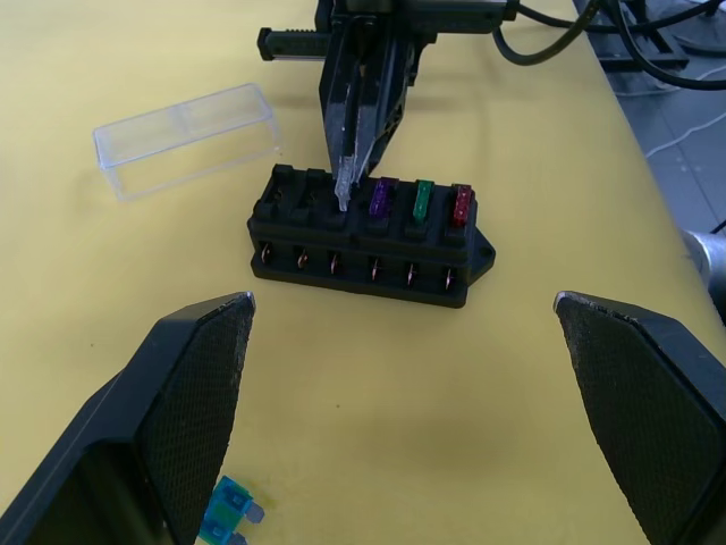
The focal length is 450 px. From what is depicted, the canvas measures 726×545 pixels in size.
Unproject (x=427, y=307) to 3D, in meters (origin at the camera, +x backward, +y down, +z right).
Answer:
(-0.190, 0.017, 0.028)

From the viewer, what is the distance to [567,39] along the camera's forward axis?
9.81 inches

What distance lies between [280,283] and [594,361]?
14.3cm

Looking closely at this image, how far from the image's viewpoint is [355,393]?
168 millimetres

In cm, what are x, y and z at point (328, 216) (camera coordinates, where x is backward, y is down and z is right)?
(-18.1, -2.1, -1.3)

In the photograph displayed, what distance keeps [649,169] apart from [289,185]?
18.8cm

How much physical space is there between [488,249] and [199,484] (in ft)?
0.515

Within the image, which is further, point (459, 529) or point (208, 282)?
point (208, 282)

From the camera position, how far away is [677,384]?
6.3cm

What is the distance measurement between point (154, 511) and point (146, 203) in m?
0.207

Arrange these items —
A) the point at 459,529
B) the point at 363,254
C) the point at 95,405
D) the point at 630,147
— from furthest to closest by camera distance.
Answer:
1. the point at 630,147
2. the point at 363,254
3. the point at 459,529
4. the point at 95,405

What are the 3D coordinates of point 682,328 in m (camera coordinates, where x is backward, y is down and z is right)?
(-0.072, 0.010, 0.053)

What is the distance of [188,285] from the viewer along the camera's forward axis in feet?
0.673

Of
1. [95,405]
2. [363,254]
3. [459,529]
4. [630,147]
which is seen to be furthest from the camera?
[630,147]

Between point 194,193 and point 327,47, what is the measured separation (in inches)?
4.01

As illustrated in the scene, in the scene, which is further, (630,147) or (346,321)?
(630,147)

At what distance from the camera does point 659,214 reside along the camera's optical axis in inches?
8.38

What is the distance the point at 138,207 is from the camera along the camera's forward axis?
23.6 cm

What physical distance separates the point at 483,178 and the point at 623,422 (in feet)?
0.568

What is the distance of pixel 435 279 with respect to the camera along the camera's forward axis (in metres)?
0.185

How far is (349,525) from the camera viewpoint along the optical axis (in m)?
0.142

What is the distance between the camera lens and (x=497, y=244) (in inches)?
8.17

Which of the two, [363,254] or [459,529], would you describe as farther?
[363,254]
